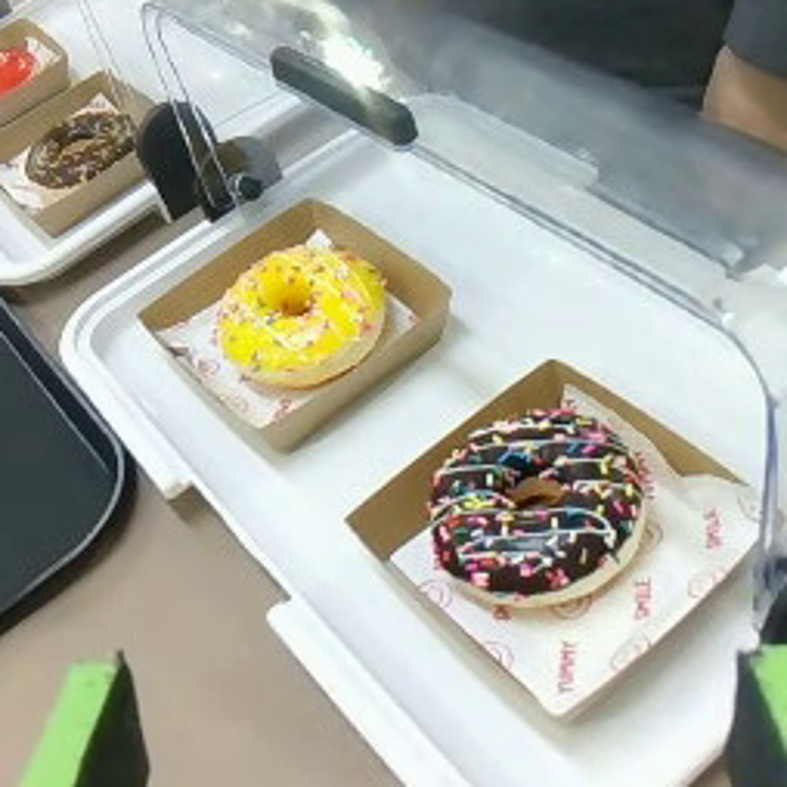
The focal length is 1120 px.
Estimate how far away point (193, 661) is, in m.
0.495
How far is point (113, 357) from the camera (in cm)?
63.5
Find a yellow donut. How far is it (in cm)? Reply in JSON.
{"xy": [305, 311], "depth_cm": 60.4}
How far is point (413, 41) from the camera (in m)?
0.445
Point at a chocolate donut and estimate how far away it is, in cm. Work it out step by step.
Pixel: (537, 503)
Edges: (432, 506), (642, 506)
Span in the image = 642 - 432 = 210 px
Physical span ≈ 8.8 cm
Depth = focal length * physical span / span in the image = 1120 * 8.8 / 210 = 46.9 cm
